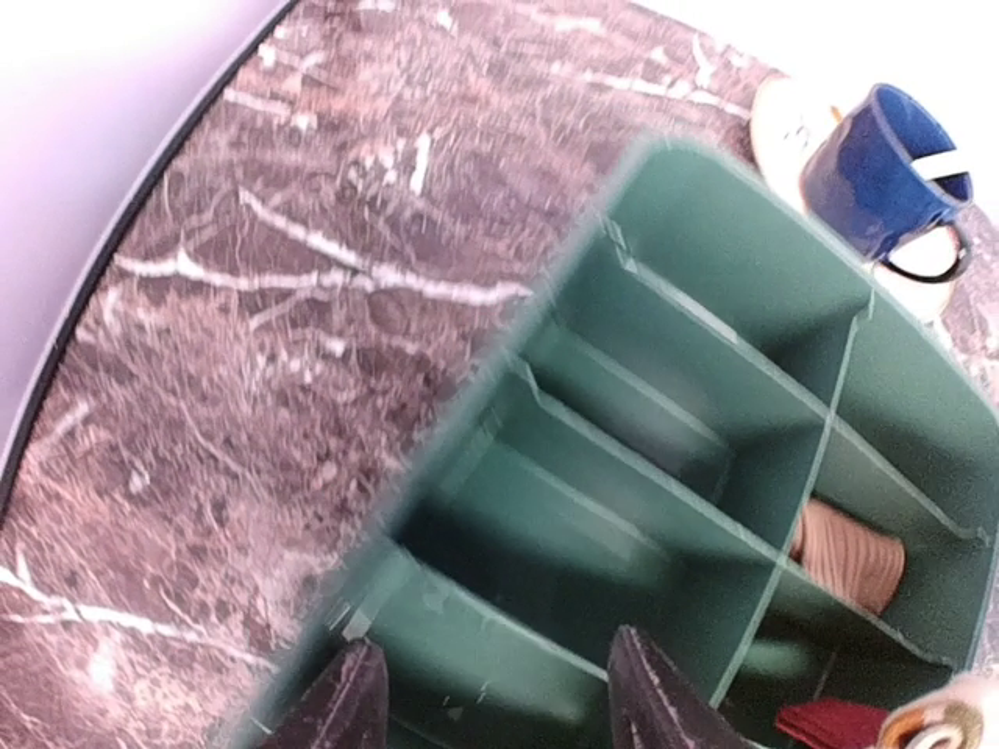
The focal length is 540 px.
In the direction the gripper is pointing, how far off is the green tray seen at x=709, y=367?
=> around 11.8 cm
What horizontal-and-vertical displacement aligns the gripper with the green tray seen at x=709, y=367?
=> right: 8.4 cm, then up: 0.8 cm
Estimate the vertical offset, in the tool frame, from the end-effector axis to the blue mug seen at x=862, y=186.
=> up: 8.6 cm
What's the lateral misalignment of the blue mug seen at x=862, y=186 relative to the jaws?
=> right: 20.8 cm
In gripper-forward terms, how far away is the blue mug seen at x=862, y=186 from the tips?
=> around 19.7 cm
